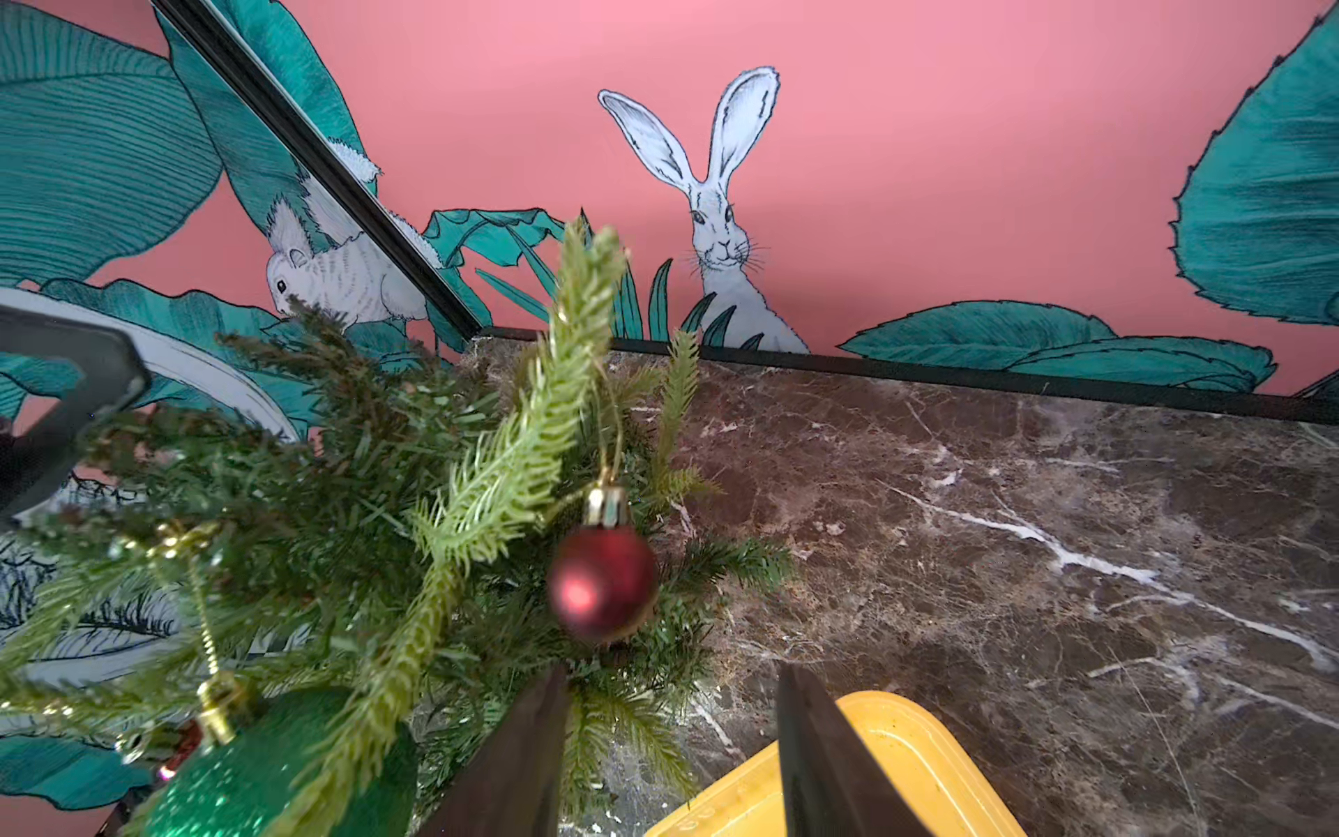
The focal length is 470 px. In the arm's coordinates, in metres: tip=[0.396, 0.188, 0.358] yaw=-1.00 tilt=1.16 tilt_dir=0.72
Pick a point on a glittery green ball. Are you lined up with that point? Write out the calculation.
Glittery green ball: pixel (230, 792)
Going straight down, the gripper lands at: (813, 796)
Offset right in the picture ~ -0.101 m
Offset up in the picture ~ -0.015 m
Picture right, in the arm's axes = (cos(yaw), sin(yaw)) = (cos(-1.00), sin(-1.00)) = (0.540, -0.841)
Picture up, in the arm's axes = (-sin(yaw), cos(yaw)) = (0.841, 0.540)
Move = offset right * picture right + offset up * picture up = -0.101 * (0.540, -0.841) + (-0.015) * (0.841, 0.540) = (-0.067, 0.077) m
New position = tip + move = (0.396, 0.188) + (-0.067, 0.077) = (0.329, 0.265) m
Distance to move = sqrt((-0.067)**2 + 0.077**2) = 0.102 m
Lined up (within 0.02 m)? 0.102 >= 0.02, so no
